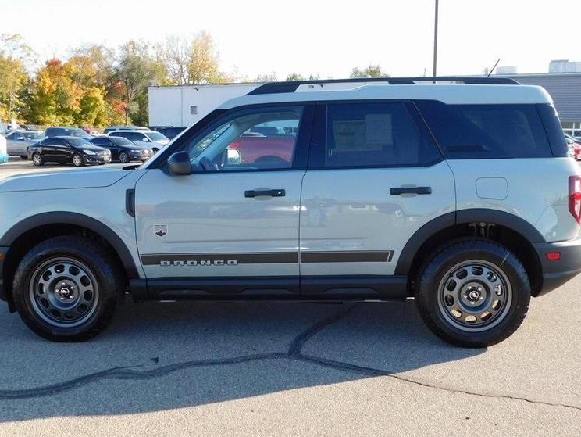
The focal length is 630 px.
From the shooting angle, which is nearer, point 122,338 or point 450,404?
point 450,404

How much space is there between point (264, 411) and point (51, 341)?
2.13m

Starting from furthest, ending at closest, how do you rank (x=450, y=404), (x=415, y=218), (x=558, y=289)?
1. (x=558, y=289)
2. (x=415, y=218)
3. (x=450, y=404)

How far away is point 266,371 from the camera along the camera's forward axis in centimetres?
433

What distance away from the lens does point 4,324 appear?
17.8 ft

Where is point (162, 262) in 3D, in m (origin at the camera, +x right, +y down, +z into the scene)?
(-0.98, 0.33, 4.78)

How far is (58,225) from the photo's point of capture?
4.98m

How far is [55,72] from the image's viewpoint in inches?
2532

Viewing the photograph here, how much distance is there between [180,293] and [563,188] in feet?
9.76

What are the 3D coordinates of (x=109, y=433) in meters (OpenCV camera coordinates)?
(-1.00, 1.19, 3.46)

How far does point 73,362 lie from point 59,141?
83.7ft

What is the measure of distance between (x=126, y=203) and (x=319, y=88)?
70.6 inches

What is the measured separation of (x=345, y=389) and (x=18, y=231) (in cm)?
278

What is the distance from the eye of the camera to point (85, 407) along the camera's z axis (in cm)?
378

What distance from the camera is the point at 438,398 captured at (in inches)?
153

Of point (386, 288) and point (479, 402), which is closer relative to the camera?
point (479, 402)

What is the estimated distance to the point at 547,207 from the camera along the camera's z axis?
4.67 m

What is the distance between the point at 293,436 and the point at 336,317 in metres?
2.19

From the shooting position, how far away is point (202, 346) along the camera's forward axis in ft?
15.8

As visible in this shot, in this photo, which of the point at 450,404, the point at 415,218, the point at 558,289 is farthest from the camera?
the point at 558,289

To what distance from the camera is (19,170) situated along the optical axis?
26055 mm

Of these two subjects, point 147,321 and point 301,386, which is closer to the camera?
point 301,386

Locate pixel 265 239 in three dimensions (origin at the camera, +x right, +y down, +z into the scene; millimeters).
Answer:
(-185, 158, 4712)
